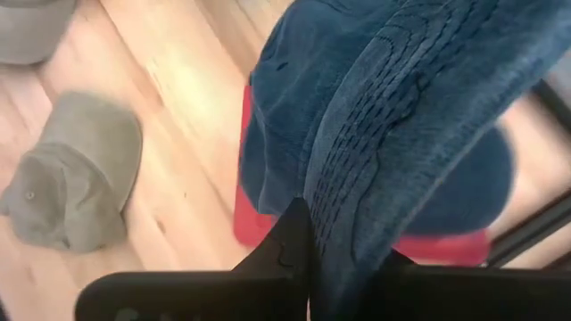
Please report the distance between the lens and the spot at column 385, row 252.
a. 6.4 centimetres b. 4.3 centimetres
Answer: a
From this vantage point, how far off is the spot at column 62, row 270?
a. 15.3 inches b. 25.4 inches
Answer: a
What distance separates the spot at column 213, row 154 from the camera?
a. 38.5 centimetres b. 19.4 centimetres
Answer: a
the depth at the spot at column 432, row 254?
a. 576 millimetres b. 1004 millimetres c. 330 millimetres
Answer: c
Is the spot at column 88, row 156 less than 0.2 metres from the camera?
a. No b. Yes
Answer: a
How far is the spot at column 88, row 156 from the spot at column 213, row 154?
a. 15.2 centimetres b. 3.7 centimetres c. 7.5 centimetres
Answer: a
